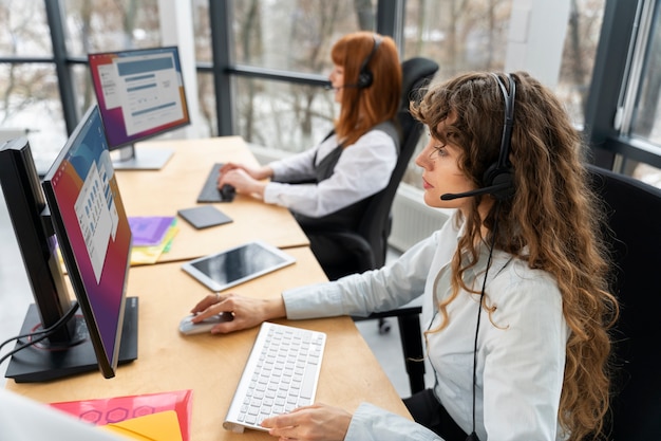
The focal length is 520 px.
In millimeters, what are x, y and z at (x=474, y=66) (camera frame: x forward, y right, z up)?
(2504, 689, 737)

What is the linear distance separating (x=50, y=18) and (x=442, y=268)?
11.8 feet

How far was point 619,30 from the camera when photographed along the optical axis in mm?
1770

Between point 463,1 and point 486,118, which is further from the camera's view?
point 463,1

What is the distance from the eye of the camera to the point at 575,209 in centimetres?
87

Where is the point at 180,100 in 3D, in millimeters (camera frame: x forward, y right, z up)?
(2258, -649, 515)

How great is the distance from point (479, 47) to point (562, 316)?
6.35ft

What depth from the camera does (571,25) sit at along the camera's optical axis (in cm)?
201

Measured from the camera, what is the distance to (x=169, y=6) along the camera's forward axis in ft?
10.2

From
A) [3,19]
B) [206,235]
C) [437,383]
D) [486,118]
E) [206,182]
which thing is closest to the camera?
[486,118]

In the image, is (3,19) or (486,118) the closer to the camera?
(486,118)

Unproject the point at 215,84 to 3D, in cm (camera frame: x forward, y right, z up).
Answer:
(352, -77, 92)

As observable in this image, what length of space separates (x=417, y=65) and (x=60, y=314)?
130 cm

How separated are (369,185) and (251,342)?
84 cm

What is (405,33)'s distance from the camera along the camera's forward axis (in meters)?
2.77

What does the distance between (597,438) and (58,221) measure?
37.1 inches

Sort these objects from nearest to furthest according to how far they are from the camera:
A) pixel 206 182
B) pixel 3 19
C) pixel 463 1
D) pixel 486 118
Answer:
pixel 486 118
pixel 206 182
pixel 463 1
pixel 3 19

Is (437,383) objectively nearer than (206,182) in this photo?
Yes

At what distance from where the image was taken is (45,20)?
140 inches

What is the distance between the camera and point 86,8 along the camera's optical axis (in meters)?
3.61

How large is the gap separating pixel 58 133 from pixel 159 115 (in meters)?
2.23

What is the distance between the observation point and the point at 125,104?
200 cm

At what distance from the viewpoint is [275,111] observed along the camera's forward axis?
3.53m
